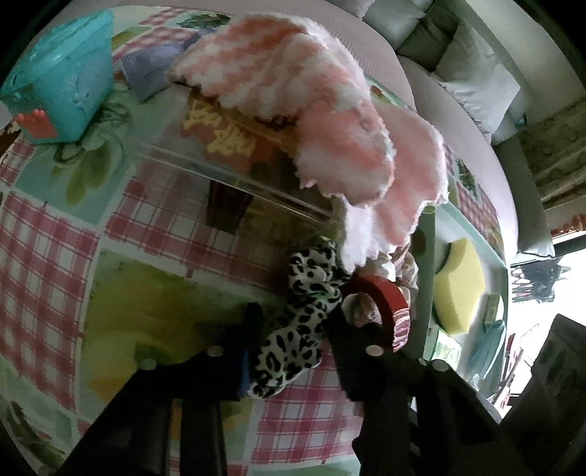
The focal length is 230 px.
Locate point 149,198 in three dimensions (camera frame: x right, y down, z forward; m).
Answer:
(-0.075, -0.027, 0.101)

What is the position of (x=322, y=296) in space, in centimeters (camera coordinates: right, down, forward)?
(1.5, 2.2, 10.0)

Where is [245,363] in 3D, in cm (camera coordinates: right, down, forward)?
(-1.6, 4.2, 7.3)

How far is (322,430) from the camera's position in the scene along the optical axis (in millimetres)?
107

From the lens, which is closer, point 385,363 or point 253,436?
point 385,363

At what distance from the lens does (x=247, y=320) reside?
0.097 m

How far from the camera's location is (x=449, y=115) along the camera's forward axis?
0.347 metres

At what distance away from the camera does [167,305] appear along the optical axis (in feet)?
0.314

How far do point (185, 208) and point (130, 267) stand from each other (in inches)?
1.67

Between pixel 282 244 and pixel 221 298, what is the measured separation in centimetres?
4.4

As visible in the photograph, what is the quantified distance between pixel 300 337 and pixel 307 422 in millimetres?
66

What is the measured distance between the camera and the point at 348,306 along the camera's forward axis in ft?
0.343

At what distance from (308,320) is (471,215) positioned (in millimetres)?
286

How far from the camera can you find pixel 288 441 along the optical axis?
9.7 cm

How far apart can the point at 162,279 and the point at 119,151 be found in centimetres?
8.3

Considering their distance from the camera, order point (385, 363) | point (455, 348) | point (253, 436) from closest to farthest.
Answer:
1. point (385, 363)
2. point (253, 436)
3. point (455, 348)

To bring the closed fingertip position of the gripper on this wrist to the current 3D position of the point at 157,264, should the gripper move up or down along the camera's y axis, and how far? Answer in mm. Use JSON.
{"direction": "up", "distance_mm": 27}

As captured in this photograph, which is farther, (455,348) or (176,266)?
(455,348)

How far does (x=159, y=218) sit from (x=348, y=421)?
17.0 cm

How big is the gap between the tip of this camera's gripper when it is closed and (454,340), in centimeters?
16.8

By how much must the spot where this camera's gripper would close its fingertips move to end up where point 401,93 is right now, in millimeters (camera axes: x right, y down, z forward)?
(161, -259, 107)

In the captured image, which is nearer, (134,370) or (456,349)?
(134,370)

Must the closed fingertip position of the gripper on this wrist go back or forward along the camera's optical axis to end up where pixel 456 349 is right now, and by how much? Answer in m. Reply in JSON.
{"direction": "forward", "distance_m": 0.029}

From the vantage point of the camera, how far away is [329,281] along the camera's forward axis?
0.103 m

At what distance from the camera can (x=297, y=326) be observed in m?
0.096

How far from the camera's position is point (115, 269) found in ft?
0.287

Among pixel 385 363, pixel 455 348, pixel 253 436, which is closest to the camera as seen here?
pixel 385 363
